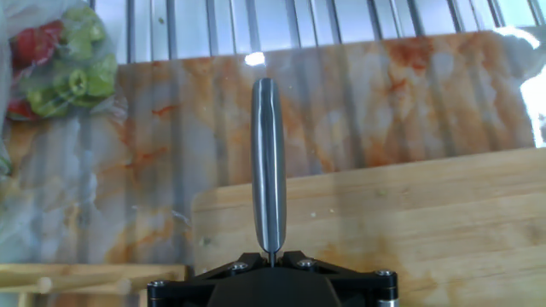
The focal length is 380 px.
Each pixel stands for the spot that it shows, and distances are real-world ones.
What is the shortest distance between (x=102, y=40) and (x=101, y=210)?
0.165 meters

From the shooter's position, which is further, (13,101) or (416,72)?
(416,72)

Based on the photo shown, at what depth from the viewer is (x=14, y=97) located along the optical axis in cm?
32.3

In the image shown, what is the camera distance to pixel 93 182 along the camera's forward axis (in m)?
0.339

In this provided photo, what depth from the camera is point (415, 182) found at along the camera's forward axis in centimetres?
31.8

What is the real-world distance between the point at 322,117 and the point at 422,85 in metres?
0.100

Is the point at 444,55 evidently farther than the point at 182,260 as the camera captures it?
Yes

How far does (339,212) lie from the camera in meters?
0.312

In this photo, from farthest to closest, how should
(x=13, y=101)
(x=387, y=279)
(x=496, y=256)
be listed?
1. (x=13, y=101)
2. (x=496, y=256)
3. (x=387, y=279)

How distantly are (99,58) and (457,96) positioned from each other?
33.1 cm

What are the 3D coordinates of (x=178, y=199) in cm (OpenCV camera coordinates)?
(-8.5, 3.5, 33.4)

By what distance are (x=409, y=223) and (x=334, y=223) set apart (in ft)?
0.196

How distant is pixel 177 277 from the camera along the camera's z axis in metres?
0.302

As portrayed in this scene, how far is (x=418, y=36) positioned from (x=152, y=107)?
0.870ft

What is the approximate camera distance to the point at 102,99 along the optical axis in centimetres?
34.8

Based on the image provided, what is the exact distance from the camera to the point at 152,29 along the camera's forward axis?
0.384 m

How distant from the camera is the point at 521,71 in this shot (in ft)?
1.201

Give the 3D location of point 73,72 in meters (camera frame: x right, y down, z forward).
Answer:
(-0.178, -0.077, 0.340)

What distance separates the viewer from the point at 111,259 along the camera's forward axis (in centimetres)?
32.1

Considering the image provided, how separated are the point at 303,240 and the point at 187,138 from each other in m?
0.139

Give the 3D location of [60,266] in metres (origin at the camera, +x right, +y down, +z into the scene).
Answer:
(-0.173, 0.086, 0.310)

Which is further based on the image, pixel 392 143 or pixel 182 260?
pixel 392 143

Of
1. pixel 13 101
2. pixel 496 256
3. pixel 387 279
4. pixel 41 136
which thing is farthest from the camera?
pixel 41 136
